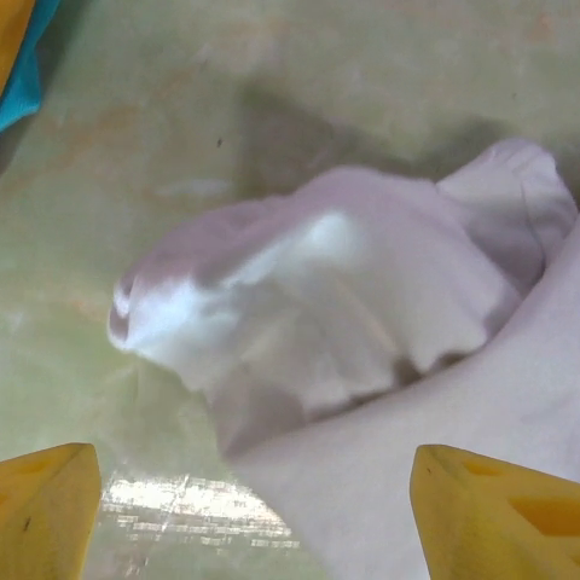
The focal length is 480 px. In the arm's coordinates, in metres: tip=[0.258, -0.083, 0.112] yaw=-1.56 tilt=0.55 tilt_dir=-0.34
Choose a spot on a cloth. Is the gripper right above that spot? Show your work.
Cloth: pixel (22, 97)
Where the gripper would land: (208, 368)
Offset right in the image ≈ -0.063 m
Offset up in the image ≈ 0.091 m
Image right, in the arm's axes = (cos(yaw), sin(yaw)) = (cos(-1.56), sin(-1.56)) = (0.011, -1.000)
Image up, in the arm's axes = (-sin(yaw), cos(yaw)) = (1.000, 0.011)
Move = offset right × image right + offset up × image up = -0.063 × (0.011, -1.000) + 0.091 × (1.000, 0.011) = (0.090, 0.064) m
Goal = tip + move = (0.258, -0.083) + (0.090, 0.064) = (0.348, -0.019) m
Length of the move = √(0.090² + 0.064²) = 0.110 m
Lined up (within 0.02 m)? 0.110 ≥ 0.02, so no
